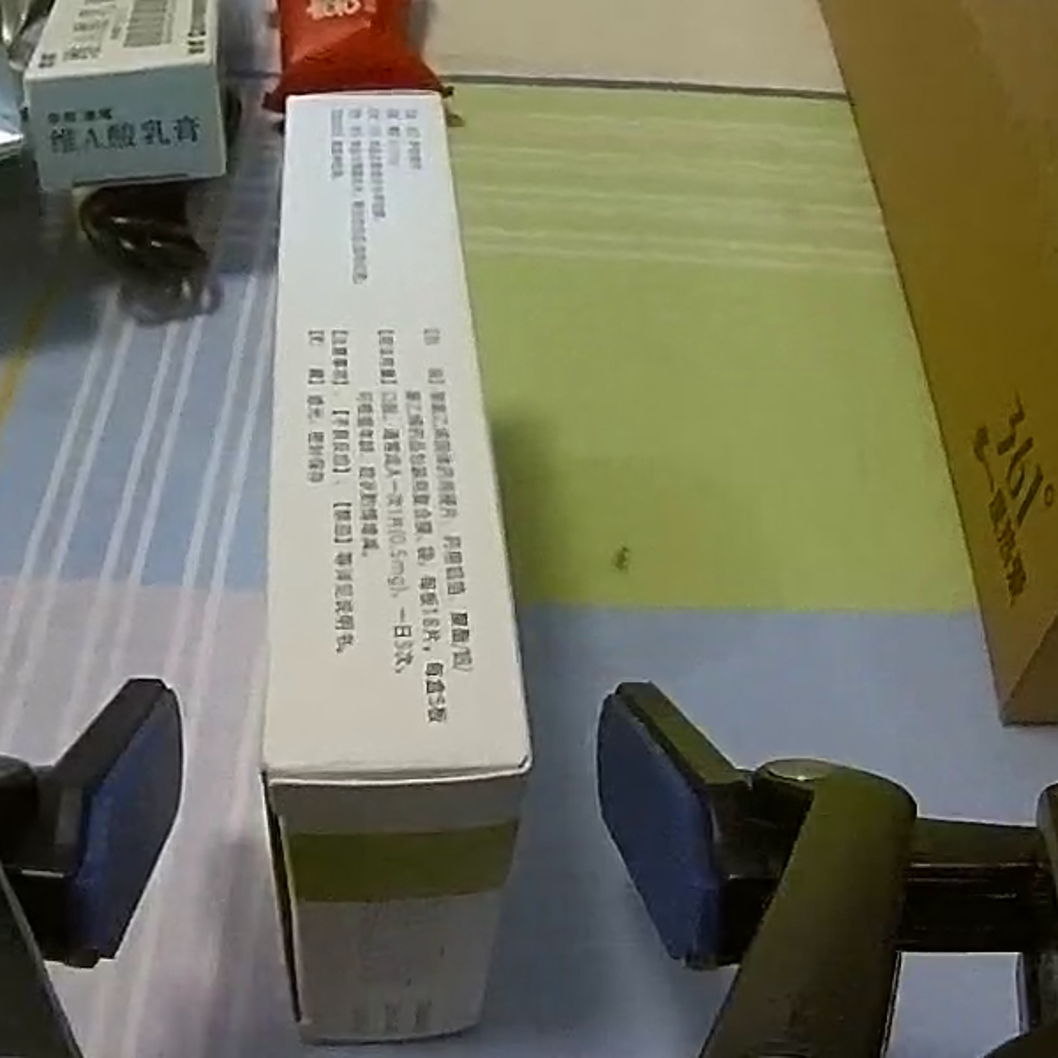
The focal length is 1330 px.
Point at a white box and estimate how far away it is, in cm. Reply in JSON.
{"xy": [395, 706], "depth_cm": 11.0}
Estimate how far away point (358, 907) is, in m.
0.121
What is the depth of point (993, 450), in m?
0.215
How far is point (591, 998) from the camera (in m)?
0.171
